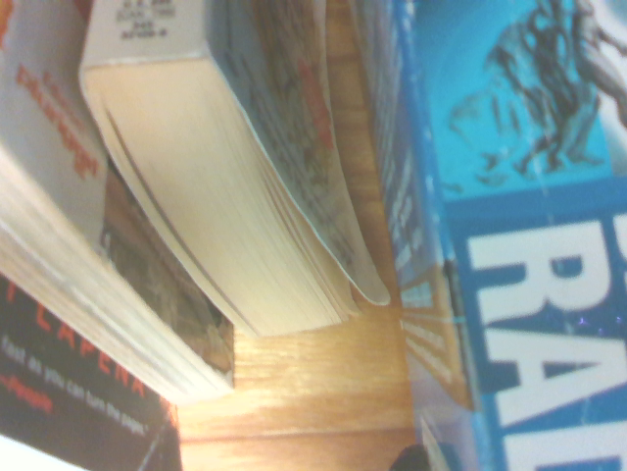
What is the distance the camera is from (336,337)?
18.2cm

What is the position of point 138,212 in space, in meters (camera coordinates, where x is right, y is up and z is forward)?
(-0.036, 0.004, 0.123)

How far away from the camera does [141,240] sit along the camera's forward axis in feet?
0.402

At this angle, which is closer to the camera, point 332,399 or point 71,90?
point 71,90

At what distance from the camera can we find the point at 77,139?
0.332ft

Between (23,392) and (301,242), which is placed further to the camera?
(301,242)

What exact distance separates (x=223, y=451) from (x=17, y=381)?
74 millimetres

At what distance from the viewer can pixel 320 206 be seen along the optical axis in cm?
15.6

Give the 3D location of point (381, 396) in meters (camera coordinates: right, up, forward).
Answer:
(0.019, -0.049, 0.174)

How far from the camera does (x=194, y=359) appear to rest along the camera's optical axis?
14.7 cm

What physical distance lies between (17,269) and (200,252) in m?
0.045

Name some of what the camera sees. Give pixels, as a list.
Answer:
- book [529,245]

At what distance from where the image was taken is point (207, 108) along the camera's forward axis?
10.6cm

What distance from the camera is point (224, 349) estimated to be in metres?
0.168

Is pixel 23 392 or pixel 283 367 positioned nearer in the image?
pixel 23 392

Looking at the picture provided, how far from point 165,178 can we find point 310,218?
0.036 m

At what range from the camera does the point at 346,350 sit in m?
0.180
